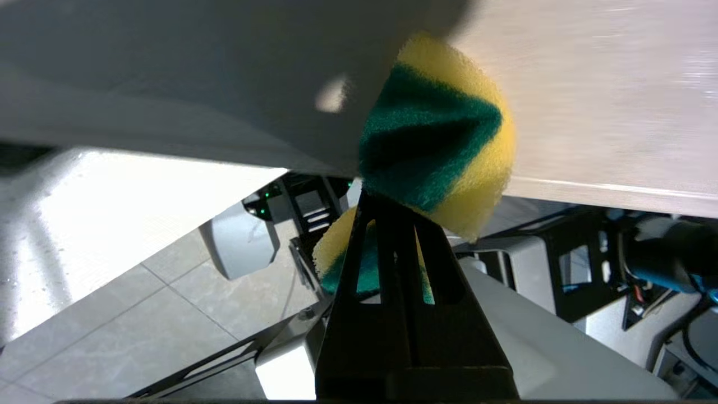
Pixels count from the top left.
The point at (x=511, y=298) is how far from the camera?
About 34.9 cm from the camera.
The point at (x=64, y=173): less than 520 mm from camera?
yes
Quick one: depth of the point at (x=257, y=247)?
98.4 cm from the camera.
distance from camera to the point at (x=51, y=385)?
It's 123.4 cm away.
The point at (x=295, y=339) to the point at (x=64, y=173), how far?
Looks like 24.0 cm.
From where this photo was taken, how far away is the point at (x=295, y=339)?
Approximately 36.6 cm.
